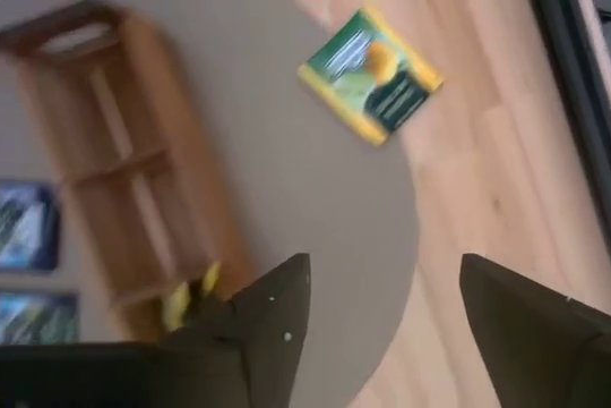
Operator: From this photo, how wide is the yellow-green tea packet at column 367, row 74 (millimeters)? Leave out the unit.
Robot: 74
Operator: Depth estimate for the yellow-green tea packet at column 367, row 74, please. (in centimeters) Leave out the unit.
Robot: 24.6
